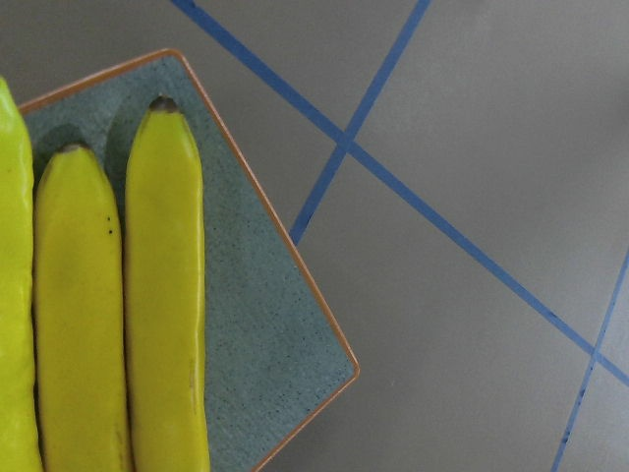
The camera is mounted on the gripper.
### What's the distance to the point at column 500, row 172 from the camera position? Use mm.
427

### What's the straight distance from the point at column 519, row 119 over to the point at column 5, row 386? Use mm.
444

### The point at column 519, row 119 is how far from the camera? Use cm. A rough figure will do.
44

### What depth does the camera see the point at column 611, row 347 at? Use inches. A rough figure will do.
21

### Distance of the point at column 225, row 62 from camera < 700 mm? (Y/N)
Y.

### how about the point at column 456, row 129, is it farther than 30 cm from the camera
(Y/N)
Y.

